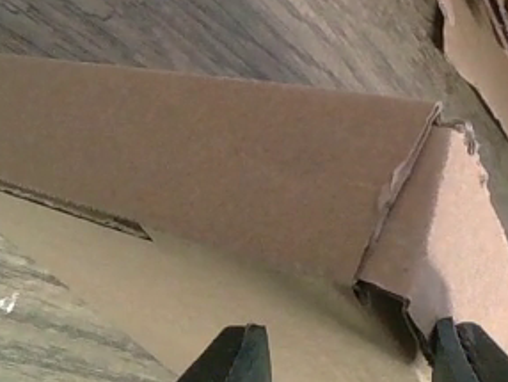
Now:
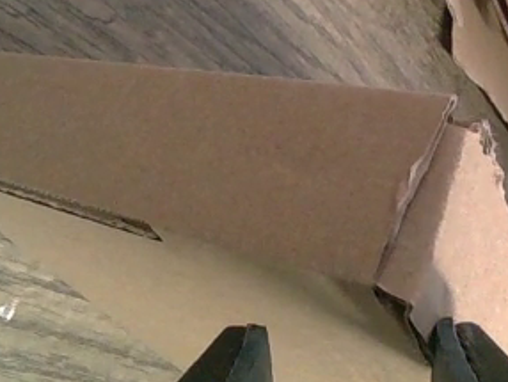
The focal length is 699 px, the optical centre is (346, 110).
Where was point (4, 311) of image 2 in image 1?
[4, 304]
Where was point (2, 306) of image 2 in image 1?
[2, 298]
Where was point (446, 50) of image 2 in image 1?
[438, 48]
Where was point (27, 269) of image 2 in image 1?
[26, 262]
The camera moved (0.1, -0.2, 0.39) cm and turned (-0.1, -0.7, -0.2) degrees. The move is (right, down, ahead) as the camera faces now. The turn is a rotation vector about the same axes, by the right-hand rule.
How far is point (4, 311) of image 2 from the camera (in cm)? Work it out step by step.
Same point in image 1: (4, 304)
Lens distortion: small
Without the rotation = (4, 304) rotated by (0.1, 0.7, 0.2) degrees = (14, 300)
Parallax in y = 300 - 311 = -11 px
Pixels from centre = 300 - 110 = 190 px
Depth = (focal length * move down - pixels from centre * move ahead) / parallax = (699 * (-0.2) - 190 * 0.39) / (-11) = (-139.8 - 74.1) / (-11) = -213.9 / (-11) = 19.4 cm
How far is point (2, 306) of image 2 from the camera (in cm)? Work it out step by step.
Same point in image 1: (2, 298)
Lens distortion: small
Without the rotation = (2, 298) rotated by (0.1, 0.7, 0.2) degrees = (12, 294)
Parallax in y = 294 - 306 = -12 px
Pixels from centre = 294 - 110 = 184 px
Depth = (focal length * move down - pixels from centre * move ahead) / parallax = (699 * (-0.2) - 184 * 0.39) / (-12) = (-139.8 - 71.76) / (-12) = -211.56 / (-12) = 17.6 cm
